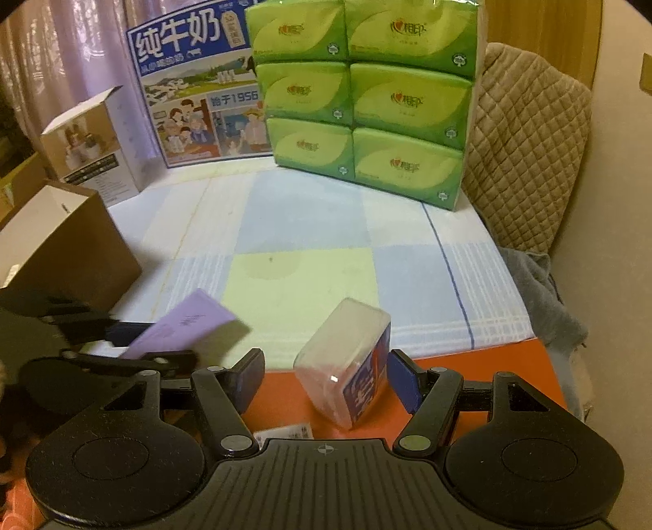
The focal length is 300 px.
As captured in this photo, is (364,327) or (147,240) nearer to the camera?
(364,327)

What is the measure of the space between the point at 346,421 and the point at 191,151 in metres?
0.476

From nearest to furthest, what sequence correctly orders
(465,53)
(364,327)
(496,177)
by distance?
(364,327) → (465,53) → (496,177)

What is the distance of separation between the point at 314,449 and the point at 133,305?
0.308m

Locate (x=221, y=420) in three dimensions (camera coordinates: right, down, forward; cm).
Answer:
(-2.5, 3.4, 6.5)

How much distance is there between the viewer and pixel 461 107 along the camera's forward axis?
0.241 metres

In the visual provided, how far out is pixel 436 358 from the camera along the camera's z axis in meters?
0.229

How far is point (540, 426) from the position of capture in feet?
0.177

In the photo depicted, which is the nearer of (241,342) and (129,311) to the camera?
(241,342)

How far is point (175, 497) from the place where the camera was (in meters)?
0.038

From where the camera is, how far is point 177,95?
0.367 metres

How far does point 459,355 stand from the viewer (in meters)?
0.228

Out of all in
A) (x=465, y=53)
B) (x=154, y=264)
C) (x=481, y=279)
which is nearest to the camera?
(x=465, y=53)

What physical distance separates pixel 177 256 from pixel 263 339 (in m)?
0.161

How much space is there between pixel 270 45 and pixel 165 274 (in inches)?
11.65

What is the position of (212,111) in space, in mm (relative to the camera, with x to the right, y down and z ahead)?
(-178, -262, 395)

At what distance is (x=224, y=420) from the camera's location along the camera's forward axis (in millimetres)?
65

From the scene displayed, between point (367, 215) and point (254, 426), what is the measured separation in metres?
0.253

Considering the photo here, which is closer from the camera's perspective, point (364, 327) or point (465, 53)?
point (364, 327)

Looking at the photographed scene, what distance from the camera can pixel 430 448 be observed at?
5.5cm

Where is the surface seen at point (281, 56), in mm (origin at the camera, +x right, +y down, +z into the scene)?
(-54, -264, 285)

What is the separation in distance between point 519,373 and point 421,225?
19.2 cm

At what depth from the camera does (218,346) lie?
9.77 inches
